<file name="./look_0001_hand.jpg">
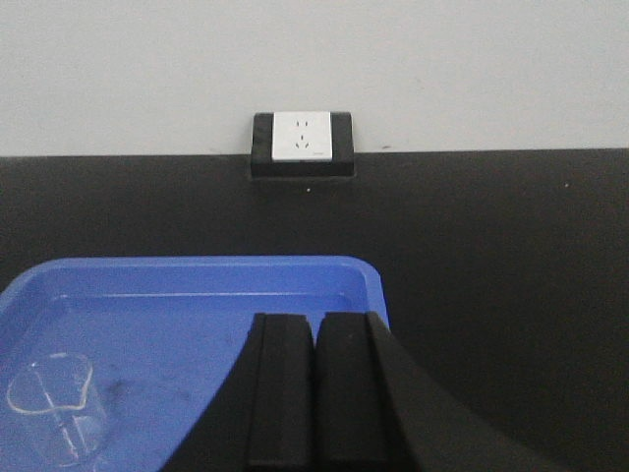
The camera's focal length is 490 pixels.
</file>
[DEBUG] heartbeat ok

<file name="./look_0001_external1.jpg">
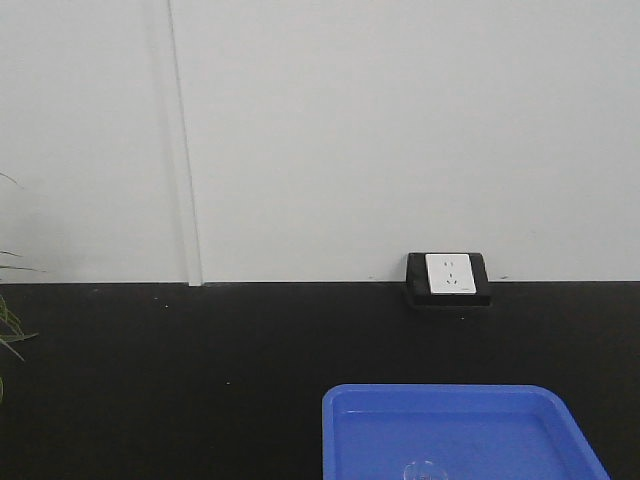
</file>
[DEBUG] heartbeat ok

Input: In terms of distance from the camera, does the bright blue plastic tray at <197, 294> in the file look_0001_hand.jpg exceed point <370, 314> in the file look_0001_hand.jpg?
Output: Yes.
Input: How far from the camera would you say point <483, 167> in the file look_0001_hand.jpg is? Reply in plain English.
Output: Roughly 70.6 cm.
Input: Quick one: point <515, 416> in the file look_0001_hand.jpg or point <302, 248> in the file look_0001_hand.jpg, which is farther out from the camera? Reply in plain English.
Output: Point <302, 248> in the file look_0001_hand.jpg is further.
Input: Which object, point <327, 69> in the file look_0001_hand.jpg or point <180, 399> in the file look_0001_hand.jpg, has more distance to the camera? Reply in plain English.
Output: Point <327, 69> in the file look_0001_hand.jpg is the farther one.
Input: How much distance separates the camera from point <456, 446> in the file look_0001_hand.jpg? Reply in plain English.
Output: About 6.6 cm.
